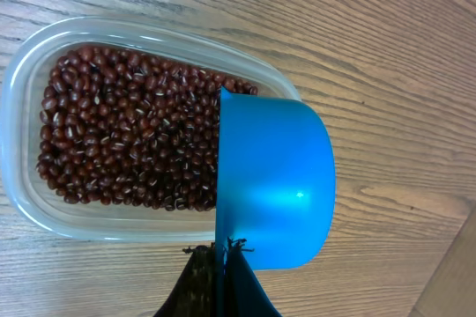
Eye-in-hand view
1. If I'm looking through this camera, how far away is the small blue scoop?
101 mm
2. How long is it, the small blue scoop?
70 mm
